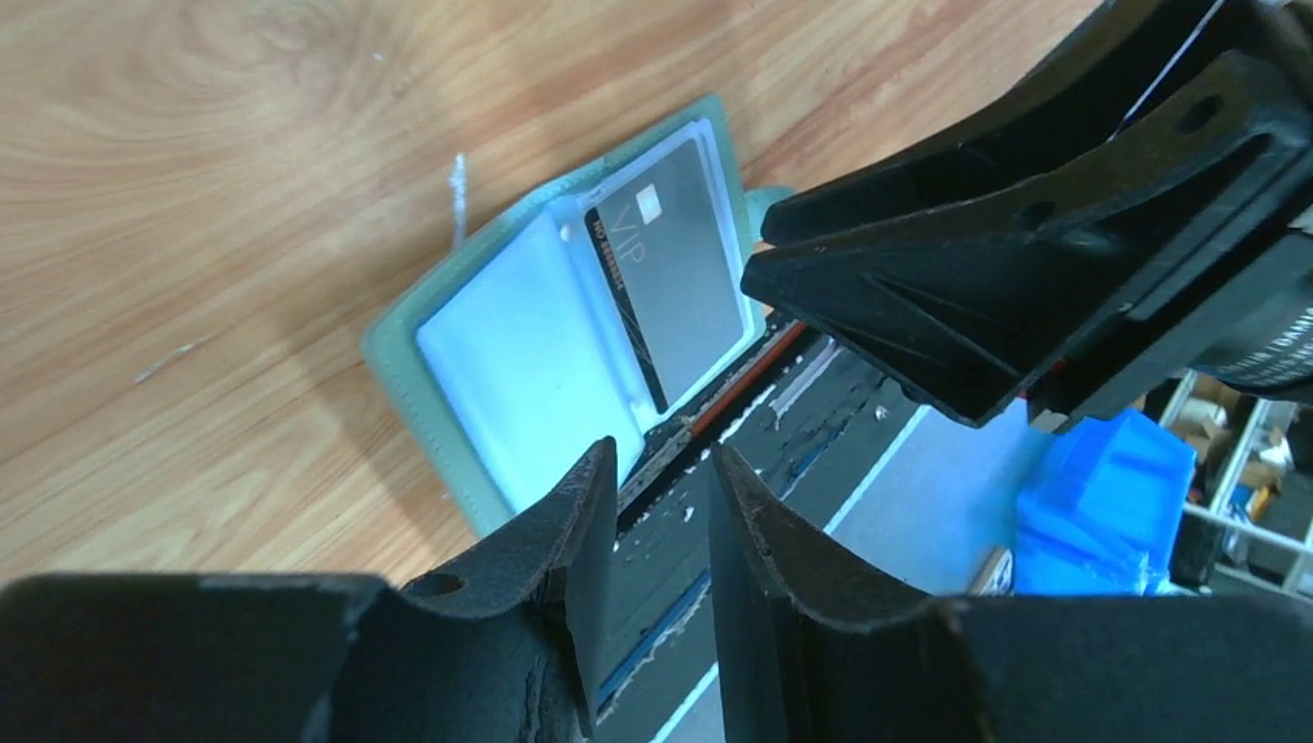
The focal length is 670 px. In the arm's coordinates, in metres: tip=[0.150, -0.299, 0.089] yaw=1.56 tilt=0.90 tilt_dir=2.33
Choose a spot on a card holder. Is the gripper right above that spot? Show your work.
Card holder: at (548, 344)
Where the gripper would land: (519, 388)
Offset right in the image ≈ 0.015 m
Offset up in the image ≈ 0.009 m
Image right, in the arm's axes = (cos(yaw), sin(yaw)) = (cos(1.56), sin(1.56)) = (0.011, 1.000)
Image up, in the arm's axes = (-sin(yaw), cos(yaw)) = (-1.000, 0.011)
Move = offset right × image right + offset up × image up = 0.015 × (0.011, 1.000) + 0.009 × (-1.000, 0.011) = (-0.009, 0.015) m
Goal = tip + move = (0.150, -0.299) + (-0.009, 0.015) = (0.141, -0.284) m
Distance to move = √((-0.009)² + 0.015²) = 0.017 m
Lined up (within 0.02 m)? 0.017 < 0.02, so yes
